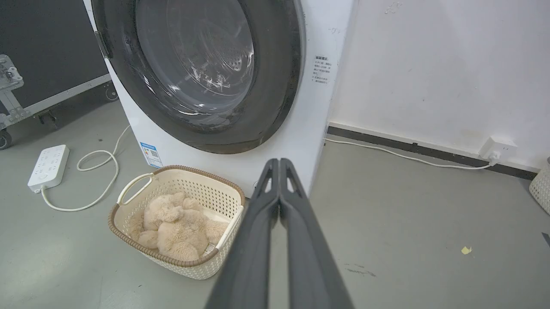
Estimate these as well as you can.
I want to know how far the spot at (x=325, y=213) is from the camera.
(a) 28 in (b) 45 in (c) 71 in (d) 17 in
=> (a) 28 in
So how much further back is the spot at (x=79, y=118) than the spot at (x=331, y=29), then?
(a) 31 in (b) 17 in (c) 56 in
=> (a) 31 in
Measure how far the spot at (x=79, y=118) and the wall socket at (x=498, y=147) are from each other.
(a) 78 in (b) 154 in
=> (a) 78 in
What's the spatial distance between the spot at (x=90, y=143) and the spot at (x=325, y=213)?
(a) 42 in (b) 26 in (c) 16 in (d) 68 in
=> (a) 42 in
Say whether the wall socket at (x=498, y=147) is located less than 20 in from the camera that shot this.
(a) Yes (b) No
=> (b) No
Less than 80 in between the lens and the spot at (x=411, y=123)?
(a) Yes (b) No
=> (a) Yes
